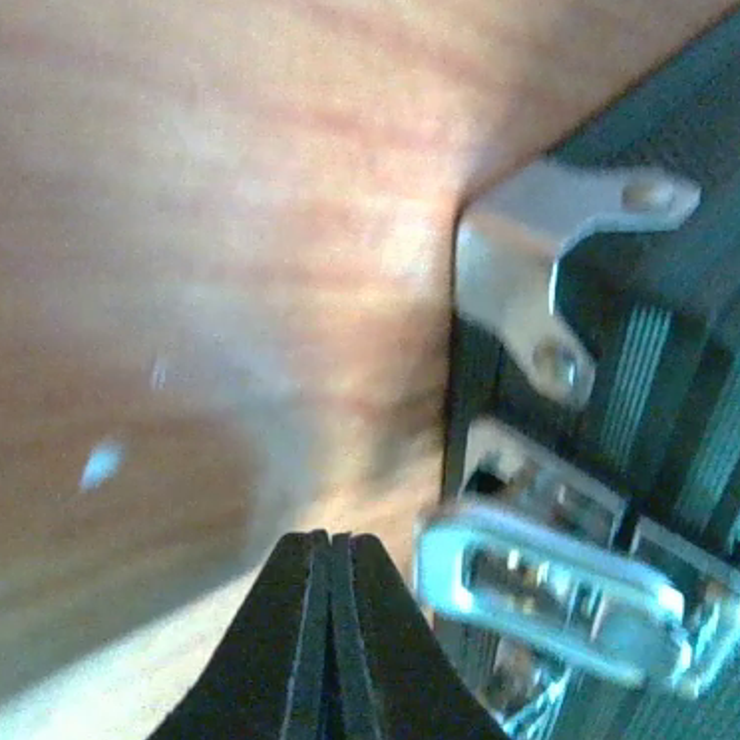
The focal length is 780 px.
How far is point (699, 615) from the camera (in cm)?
9.1
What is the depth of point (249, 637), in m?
0.065
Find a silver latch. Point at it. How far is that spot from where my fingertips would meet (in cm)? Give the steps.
Where the fingertips would meet: at (330, 579), depth ≈ 9.5 cm
Silver latch: at (524, 563), depth ≈ 10.3 cm
Ahead = object depth - fingertip depth = 10.3 - 9.5 = 0.8 cm
Right of the fingertips ≈ 2.6 cm
Down from the fingertips ≈ 0.1 cm
Distance = sqrt(ahead^2 + right^2 + down^2) = sqrt(0.8^2 + 2.6^2 + 0.1^2) = 2.7 cm
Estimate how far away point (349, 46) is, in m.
0.069
